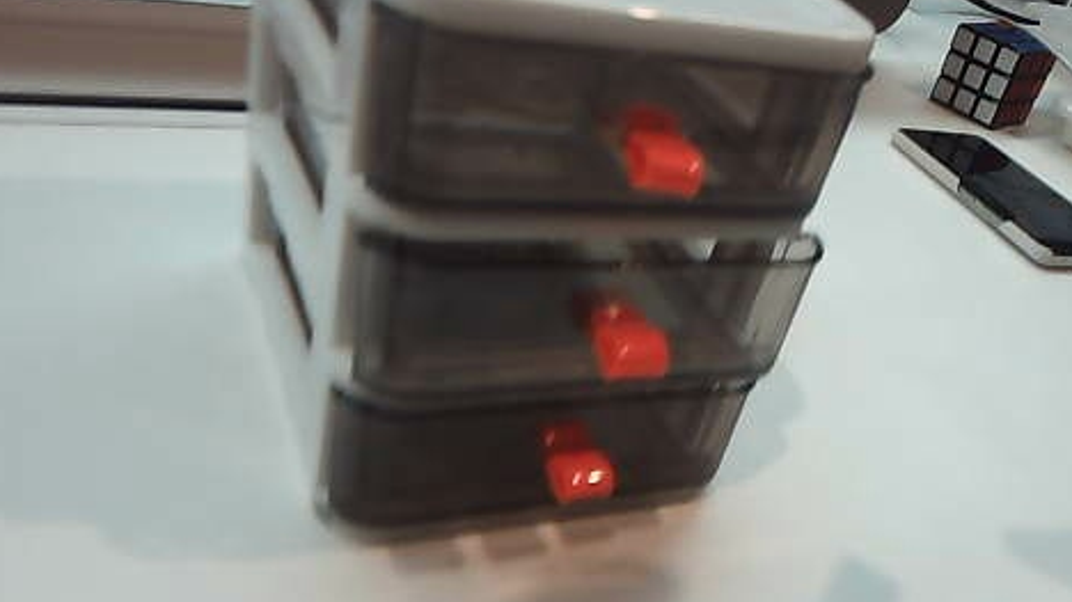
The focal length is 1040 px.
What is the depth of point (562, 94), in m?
0.240
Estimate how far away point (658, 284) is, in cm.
28.5
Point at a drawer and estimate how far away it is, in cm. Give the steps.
Pixel: (532, 209)
Endpoints: (596, 210), (618, 51)
Size in pixels = √((618 − 596)² + (210 − 51)²) = 161 px
Real size ≈ 3.8 cm
Distance = focal length × real size / size in pixels = 1040 × 3.8 / 161 = 24.5 cm
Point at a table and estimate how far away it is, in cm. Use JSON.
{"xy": [1011, 596], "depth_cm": 35.6}
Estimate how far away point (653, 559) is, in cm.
32.6
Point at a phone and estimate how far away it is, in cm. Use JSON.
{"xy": [1011, 200], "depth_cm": 64.8}
